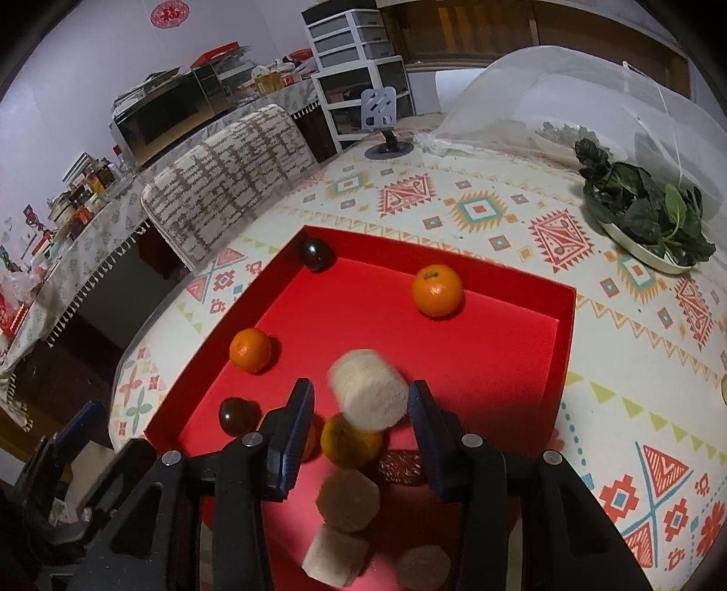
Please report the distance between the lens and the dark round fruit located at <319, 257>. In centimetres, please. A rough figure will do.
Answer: 24
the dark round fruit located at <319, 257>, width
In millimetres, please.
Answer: 27
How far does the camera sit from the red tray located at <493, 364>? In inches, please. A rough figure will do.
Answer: 6
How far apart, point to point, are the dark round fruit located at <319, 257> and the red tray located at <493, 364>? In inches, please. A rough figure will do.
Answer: 7
